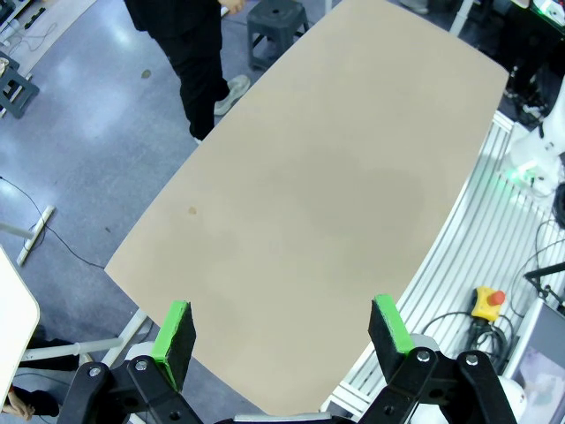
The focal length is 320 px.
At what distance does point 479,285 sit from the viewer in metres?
0.768

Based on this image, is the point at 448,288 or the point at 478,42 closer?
the point at 448,288

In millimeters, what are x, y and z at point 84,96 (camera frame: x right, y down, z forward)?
(-1507, -926, 2008)

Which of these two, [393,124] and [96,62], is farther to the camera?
[96,62]

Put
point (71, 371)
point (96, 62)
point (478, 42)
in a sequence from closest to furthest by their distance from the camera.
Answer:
point (71, 371)
point (478, 42)
point (96, 62)

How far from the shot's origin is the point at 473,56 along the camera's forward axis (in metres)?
0.803

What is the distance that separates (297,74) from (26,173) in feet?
7.443

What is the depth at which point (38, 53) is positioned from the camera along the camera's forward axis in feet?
7.582

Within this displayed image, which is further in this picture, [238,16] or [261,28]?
[238,16]

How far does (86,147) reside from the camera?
187.1 centimetres

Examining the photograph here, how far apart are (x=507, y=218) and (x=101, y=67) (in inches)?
107.83

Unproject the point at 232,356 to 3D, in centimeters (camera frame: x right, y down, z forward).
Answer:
(-10.5, 29.9, 64.4)

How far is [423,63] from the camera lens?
2.633 feet

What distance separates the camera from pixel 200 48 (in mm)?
1132

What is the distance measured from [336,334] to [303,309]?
0.089 m

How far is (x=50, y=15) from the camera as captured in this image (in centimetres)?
250.9

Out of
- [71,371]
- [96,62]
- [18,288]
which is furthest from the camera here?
[96,62]

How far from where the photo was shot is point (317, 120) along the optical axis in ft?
2.533

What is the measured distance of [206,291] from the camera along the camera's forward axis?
685 millimetres

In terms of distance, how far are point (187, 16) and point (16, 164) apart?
6.753 feet

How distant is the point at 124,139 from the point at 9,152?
131.3cm

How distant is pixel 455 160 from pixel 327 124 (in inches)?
13.49

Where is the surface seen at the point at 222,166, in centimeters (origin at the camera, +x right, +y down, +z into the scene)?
(-14.3, -12.4, 75.9)
